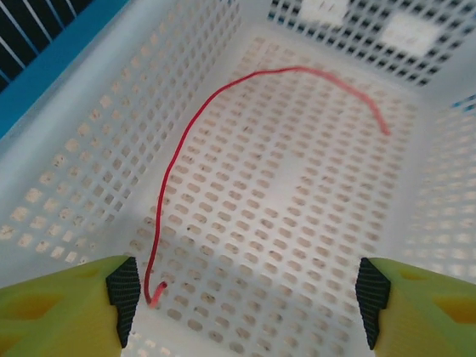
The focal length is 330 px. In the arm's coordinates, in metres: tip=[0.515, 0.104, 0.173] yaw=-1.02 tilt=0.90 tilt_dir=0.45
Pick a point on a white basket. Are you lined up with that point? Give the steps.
White basket: pixel (289, 189)
Going straight down, the gripper lands at: (221, 290)
Offset right in the picture ≈ 0.052 m
Offset up in the picture ≈ 0.076 m
Picture right, in the arm's axes = (cos(yaw), sin(yaw)) = (cos(-1.02), sin(-1.02)) = (0.523, -0.852)
Picture up, in the arm's axes = (-sin(yaw), cos(yaw)) = (0.852, 0.523)
Move = offset right × picture right + offset up × picture up = 0.052 × (0.523, -0.852) + 0.076 × (0.852, 0.523) = (0.092, -0.005) m
New position = tip + move = (0.515, 0.104) + (0.092, -0.005) = (0.607, 0.099) m
Length of the move = √(0.092² + (-0.005)²) = 0.092 m
Lined up (within 0.02 m)? 0.092 ≥ 0.02, so no
